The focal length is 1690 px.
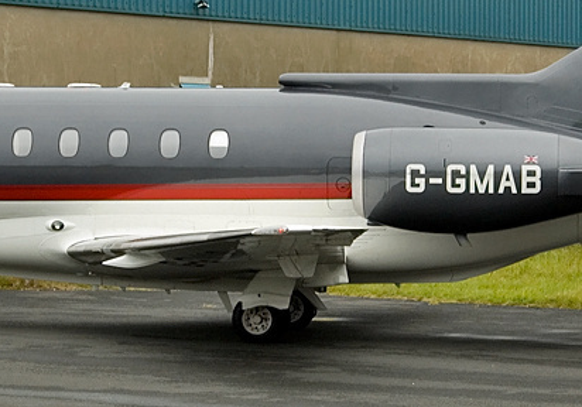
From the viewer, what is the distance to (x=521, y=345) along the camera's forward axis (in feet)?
68.2

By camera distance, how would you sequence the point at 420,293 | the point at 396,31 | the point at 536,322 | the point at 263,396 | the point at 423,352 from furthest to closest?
the point at 396,31
the point at 420,293
the point at 536,322
the point at 423,352
the point at 263,396

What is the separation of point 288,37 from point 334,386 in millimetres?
20551

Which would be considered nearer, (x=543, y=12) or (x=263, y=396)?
(x=263, y=396)

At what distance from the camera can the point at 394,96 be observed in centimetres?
2128

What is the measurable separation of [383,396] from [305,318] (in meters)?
6.06

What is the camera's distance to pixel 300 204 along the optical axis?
20.7m

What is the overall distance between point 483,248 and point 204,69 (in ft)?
50.3

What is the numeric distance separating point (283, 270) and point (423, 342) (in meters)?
2.22

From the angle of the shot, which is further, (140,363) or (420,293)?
(420,293)

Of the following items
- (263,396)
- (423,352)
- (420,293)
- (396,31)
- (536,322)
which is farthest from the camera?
(396,31)

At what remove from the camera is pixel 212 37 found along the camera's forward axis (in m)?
35.1

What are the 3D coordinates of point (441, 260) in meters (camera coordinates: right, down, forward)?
(1.82, 0.69, 20.59)

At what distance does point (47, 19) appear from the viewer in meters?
32.6

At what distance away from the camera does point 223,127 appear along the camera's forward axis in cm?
2100

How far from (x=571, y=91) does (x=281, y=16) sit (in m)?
16.2

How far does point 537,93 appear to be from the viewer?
822 inches

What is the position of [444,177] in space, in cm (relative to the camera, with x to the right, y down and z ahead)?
(179, -31, 1992)

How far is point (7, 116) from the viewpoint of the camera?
845 inches

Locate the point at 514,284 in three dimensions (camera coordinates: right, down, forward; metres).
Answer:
(3.91, 1.42, 29.84)

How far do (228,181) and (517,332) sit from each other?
4.57 metres

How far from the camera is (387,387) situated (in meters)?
16.4
